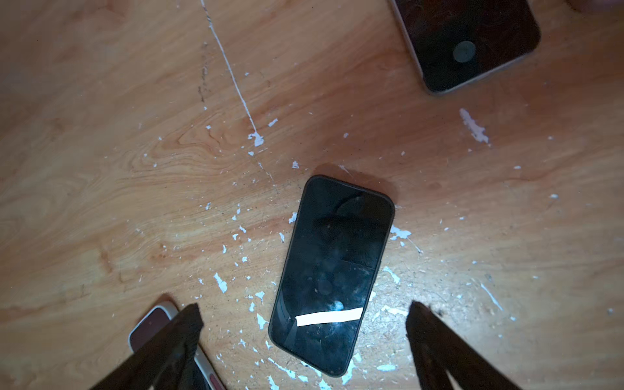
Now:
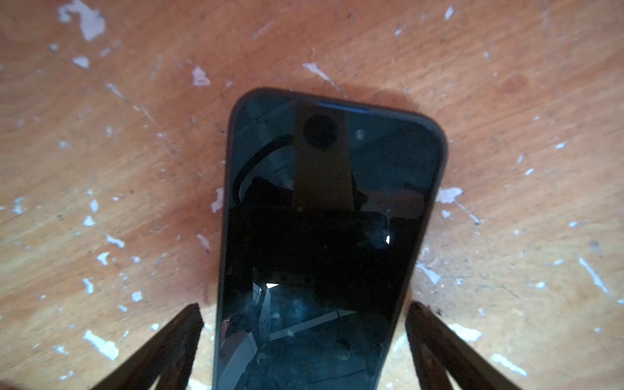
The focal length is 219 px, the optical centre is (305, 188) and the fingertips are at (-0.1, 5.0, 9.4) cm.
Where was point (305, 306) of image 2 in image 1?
[325, 276]
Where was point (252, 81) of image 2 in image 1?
[316, 169]
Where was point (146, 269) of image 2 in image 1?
[252, 245]
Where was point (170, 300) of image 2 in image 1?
[259, 264]
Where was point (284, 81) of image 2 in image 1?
[329, 171]
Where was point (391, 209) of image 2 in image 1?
[368, 234]
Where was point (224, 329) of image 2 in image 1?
[281, 286]
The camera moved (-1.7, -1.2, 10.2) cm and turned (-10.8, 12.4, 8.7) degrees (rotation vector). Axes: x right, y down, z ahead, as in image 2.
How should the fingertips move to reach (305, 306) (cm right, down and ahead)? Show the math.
Same point in image 1: (325, 276)
Lens distortion: small
Corrected for the turn = (325, 276) rotated by (10.8, -12.4, -8.7) degrees = (287, 231)
Shift in y = 231 - 306 = -75 px
Pixels from centre = 231 - 188 = 43 px
Depth = (focal length * move down - pixels from centre * move ahead) / shift = (219 * (-1.2) - 43 * 10.2) / (-75) = (-262.8 - 438.6) / (-75) = -701.4 / (-75) = 9.4 cm
Right of the camera ~ 0.0 cm
Down from the camera ~ 4.7 cm
Offset = (right, down, depth) - fingertips = (0.0, 4.7, 9.4) - (-0.1, 5.0, 9.4) = (0.1, -0.3, 0.0) cm
Between the fingers? yes
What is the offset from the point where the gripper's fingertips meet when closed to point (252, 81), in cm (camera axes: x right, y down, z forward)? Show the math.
Same point in image 1: (316, 169)
Lens distortion: small, but non-square pixels can throw off triangulation
Depth by eye ~ 8.2 cm
Right of the camera ~ -2.0 cm
Down from the camera ~ -3.8 cm
Offset = (right, down, depth) - fingertips = (-2.0, -3.8, 8.2) - (-0.1, 5.0, 9.4) = (-1.9, -8.8, -1.2) cm
Between the fingers? no
